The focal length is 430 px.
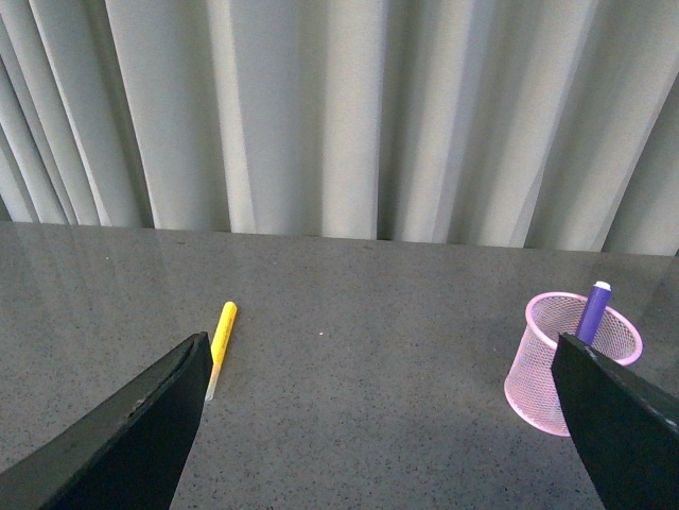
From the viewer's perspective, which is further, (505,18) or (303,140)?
(303,140)

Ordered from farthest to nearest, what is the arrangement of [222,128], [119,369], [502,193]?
[502,193]
[222,128]
[119,369]

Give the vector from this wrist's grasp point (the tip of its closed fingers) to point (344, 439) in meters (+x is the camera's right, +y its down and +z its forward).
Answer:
(-0.005, 0.132, 0.262)

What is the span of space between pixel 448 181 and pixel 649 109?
26.7 cm

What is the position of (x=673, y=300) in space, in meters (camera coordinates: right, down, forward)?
(0.451, 0.053, 0.567)

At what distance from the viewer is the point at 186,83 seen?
1.861 feet

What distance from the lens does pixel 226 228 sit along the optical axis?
0.724 meters

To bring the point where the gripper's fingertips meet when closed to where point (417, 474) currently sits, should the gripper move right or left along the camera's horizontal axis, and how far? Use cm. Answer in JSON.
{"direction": "right", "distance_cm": 5.4}

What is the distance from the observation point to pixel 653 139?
0.605m

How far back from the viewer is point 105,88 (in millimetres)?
577

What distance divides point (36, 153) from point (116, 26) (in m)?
0.239

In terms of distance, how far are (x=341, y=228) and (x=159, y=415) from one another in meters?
0.594

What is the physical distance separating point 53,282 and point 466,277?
54.8 centimetres

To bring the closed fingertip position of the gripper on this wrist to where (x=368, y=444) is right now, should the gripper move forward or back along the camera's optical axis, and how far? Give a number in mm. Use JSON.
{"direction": "forward", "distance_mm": 258}

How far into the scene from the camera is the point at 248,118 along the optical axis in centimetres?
56.1

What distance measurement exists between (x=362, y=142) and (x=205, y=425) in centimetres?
40.0

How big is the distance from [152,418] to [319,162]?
58.2cm

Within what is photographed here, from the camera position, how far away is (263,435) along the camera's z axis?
36.3 cm

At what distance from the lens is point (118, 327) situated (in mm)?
472

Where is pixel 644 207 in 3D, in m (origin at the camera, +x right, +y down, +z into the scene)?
(0.478, -0.084, 0.657)

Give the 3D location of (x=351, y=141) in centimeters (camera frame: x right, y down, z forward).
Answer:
(1.7, -16.4, 58.2)

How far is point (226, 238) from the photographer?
2.151 ft

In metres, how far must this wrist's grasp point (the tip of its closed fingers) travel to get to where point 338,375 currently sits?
0.336

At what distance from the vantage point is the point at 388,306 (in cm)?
52.5

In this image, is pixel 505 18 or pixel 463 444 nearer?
pixel 463 444

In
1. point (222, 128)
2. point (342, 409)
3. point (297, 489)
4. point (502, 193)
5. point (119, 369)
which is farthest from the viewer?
point (502, 193)

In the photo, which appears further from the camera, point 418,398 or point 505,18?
point 505,18
